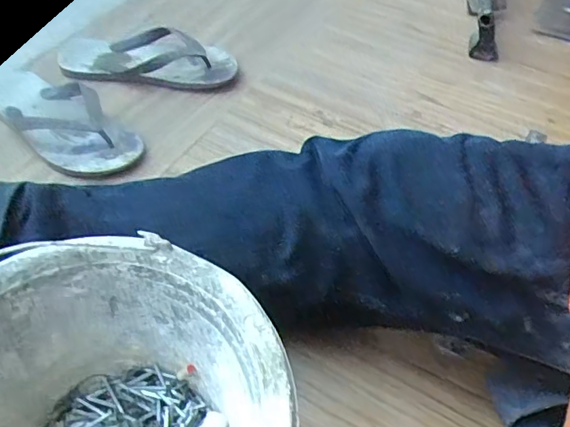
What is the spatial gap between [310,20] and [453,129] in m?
0.320

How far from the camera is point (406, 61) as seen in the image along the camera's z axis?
794 mm

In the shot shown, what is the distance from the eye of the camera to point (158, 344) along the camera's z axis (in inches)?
17.08

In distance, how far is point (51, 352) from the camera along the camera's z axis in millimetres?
413

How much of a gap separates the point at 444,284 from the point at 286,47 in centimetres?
60.9

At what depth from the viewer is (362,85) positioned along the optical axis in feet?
2.470

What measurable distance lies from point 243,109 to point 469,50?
1.198ft

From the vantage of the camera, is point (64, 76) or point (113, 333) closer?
point (113, 333)

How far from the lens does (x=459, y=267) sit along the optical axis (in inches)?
14.82

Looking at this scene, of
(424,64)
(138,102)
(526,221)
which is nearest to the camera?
(526,221)

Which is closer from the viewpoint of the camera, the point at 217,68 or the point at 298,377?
the point at 298,377

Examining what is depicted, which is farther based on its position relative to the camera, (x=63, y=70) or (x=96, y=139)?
(x=63, y=70)

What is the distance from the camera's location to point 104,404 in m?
0.444

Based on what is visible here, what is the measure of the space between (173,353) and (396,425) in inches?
7.88

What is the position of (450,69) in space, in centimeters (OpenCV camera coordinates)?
(24.6, -21.5, 79.4)

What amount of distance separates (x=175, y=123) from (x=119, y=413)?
36.7cm

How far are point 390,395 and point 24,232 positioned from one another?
352mm

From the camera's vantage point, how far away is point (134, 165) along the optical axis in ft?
2.072

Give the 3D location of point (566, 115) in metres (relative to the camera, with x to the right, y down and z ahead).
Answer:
(0.382, -0.133, 0.722)

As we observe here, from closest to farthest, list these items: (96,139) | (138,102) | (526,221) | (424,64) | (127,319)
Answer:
(526,221), (127,319), (96,139), (138,102), (424,64)

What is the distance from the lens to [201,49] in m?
0.737

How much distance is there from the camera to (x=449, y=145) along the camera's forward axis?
407 millimetres

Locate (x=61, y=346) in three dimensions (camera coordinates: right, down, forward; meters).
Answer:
(-0.174, 0.103, 0.414)
